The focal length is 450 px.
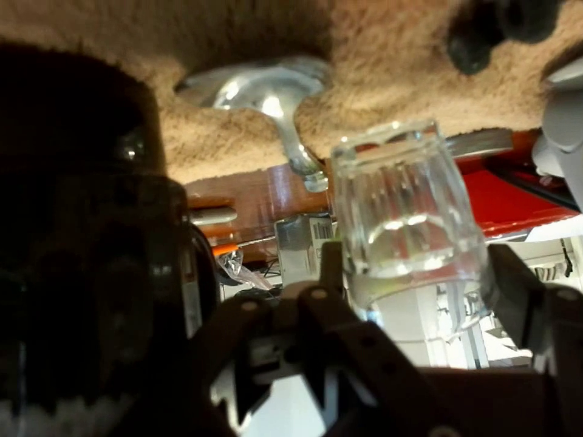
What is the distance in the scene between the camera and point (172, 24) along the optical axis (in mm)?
100

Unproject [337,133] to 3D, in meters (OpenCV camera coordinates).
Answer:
(0.018, -0.034, 0.177)

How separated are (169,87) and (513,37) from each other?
0.09 m

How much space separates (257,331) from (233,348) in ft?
0.04

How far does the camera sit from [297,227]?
407 mm

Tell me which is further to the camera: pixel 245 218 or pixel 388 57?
pixel 245 218

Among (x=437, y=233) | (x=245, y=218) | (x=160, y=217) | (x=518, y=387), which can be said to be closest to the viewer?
(x=518, y=387)

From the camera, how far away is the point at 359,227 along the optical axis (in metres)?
0.14

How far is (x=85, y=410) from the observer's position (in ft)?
0.29

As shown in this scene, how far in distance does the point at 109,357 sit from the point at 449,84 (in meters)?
0.12

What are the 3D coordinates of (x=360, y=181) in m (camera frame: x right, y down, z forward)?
(0.022, -0.012, 0.142)

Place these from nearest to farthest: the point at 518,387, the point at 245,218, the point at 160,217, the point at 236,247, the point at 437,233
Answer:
the point at 518,387 < the point at 160,217 < the point at 437,233 < the point at 245,218 < the point at 236,247

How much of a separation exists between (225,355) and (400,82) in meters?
0.10

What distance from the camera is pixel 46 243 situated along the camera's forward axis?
93mm

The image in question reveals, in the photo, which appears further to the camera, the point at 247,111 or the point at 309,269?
the point at 309,269

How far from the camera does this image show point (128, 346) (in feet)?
0.31

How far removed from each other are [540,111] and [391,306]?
0.390 ft

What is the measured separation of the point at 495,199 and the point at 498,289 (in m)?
0.19

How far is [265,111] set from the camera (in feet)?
0.46

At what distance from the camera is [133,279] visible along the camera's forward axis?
0.325ft

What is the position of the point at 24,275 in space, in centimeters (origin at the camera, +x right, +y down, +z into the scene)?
(-5.1, 1.1, 9.0)

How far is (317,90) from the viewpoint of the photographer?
5.08 inches

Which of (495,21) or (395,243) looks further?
(395,243)
